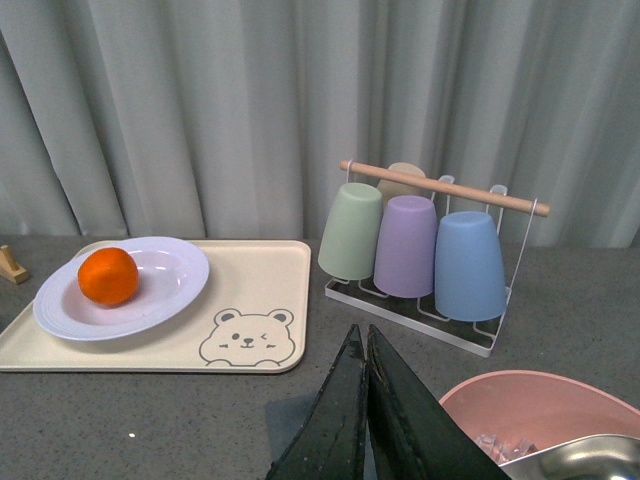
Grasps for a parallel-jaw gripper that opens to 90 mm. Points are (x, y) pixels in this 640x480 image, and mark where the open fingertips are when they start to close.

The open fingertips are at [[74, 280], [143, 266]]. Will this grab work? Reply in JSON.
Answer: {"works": true}

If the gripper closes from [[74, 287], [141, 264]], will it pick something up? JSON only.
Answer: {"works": true}

